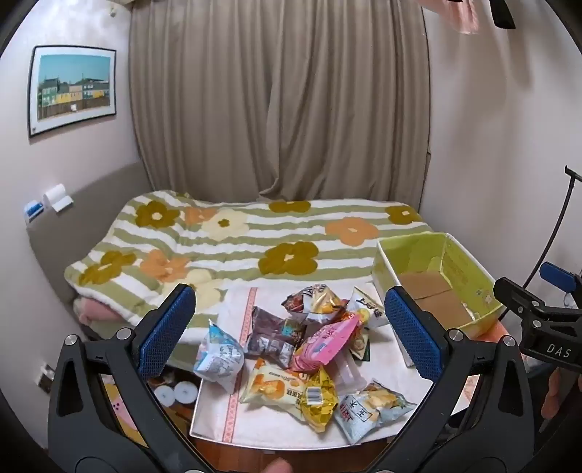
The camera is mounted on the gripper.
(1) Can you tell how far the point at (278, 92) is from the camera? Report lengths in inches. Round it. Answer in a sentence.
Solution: The camera is separated from the point at (278, 92) by 47 inches.
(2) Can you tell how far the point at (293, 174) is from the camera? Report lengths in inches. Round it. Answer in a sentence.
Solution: The camera is separated from the point at (293, 174) by 61 inches.
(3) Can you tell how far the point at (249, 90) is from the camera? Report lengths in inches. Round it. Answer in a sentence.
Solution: The camera is separated from the point at (249, 90) by 51 inches.
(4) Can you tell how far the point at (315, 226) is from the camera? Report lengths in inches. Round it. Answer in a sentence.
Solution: The camera is separated from the point at (315, 226) by 49 inches.
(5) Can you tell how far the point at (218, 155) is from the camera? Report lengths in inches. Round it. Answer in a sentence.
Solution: The camera is separated from the point at (218, 155) by 60 inches.
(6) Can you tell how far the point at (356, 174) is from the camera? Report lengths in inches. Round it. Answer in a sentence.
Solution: The camera is separated from the point at (356, 174) by 61 inches.
